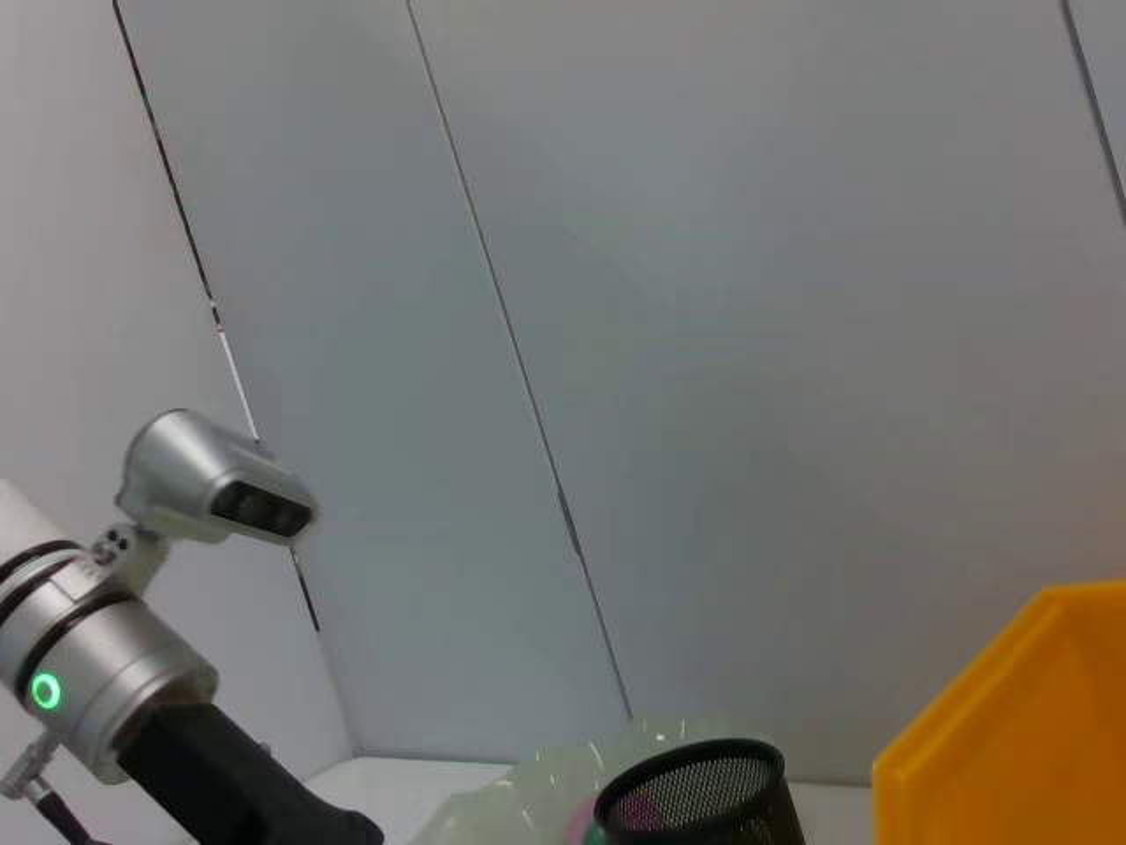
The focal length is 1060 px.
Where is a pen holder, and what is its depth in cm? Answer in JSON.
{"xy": [695, 801], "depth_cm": 47.4}
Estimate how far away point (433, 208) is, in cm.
77.5
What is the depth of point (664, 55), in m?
0.61
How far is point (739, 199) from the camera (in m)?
0.59
